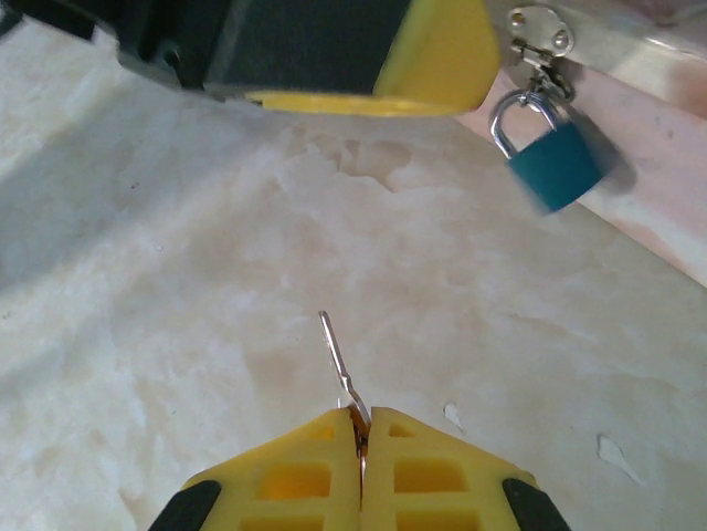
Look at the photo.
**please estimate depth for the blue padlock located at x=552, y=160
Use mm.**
about 136 mm

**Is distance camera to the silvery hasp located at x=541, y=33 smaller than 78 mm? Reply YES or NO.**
NO

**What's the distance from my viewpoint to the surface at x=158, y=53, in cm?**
about 9 cm

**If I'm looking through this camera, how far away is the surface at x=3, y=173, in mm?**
about 324 mm

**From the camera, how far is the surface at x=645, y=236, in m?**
about 0.16 m

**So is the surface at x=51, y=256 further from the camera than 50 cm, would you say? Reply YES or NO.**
NO

